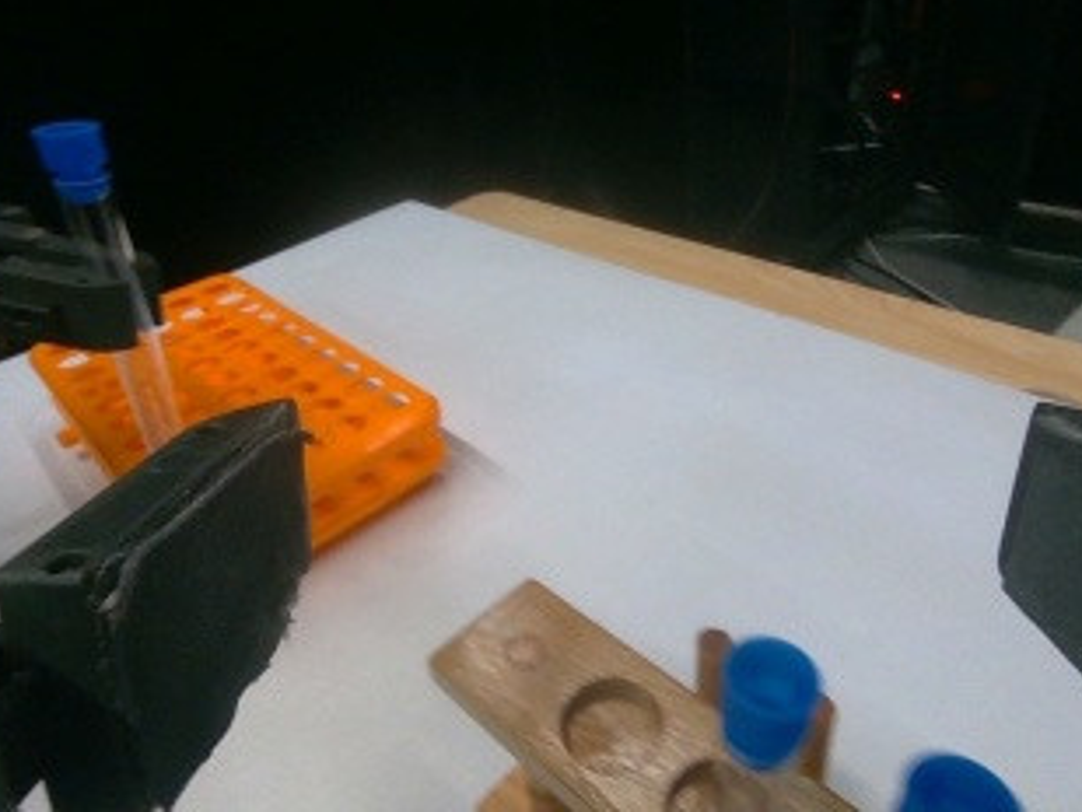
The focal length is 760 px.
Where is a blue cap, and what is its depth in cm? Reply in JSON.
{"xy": [772, 677], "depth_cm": 12.8}
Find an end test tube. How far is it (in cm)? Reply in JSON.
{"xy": [68, 138], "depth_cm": 20.8}
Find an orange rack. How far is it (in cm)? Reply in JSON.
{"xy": [250, 355], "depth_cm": 40.3}
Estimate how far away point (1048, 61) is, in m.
1.373
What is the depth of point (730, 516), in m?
0.333
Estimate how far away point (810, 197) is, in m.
1.700
